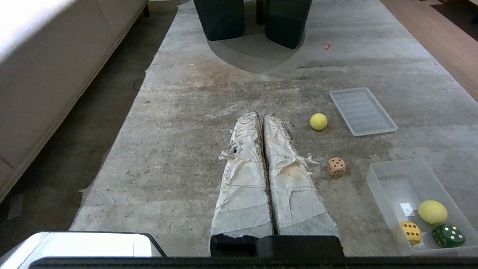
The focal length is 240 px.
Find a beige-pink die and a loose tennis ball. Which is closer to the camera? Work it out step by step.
Beige-pink die: pixel (336, 166), depth ≈ 79.5 cm
Loose tennis ball: pixel (318, 121), depth ≈ 92.9 cm
Comparison: 79.5 < 92.9
Closer: beige-pink die
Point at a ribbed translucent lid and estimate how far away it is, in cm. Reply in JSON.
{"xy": [362, 111], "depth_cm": 101.8}
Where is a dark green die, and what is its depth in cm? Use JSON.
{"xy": [448, 235], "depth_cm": 63.2}
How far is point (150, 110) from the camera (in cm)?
109.8
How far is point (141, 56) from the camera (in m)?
1.412
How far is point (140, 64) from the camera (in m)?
1.364
